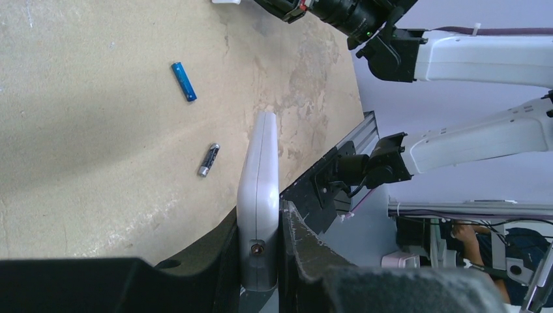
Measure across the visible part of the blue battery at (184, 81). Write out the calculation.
Physical size: about 4.2 cm
Opposite edges: (175, 63), (193, 100)
Apparent size = sqrt((193 - 175)^2 + (100 - 63)^2) = 41 px
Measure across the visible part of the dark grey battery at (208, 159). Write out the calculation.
Physical size: about 4.2 cm
Opposite edges: (201, 175), (217, 144)
Apparent size = sqrt((217 - 201)^2 + (175 - 144)^2) = 35 px
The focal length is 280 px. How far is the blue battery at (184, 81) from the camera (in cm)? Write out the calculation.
Distance from the camera = focal length * physical size / apparent size = 280 * 4.2 / 41 = 28.7 cm
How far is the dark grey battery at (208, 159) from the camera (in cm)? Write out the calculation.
Distance from the camera = focal length * physical size / apparent size = 280 * 4.2 / 35 = 33.6 cm
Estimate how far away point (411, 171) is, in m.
0.46
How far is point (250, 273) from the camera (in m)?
0.11
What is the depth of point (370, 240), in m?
0.72
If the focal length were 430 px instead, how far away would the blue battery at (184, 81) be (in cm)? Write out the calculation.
Distance from the camera = focal length * physical size / apparent size = 430 * 4.2 / 41 = 44.0 cm
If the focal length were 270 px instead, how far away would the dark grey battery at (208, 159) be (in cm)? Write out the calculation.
Distance from the camera = focal length * physical size / apparent size = 270 * 4.2 / 35 = 32.4 cm
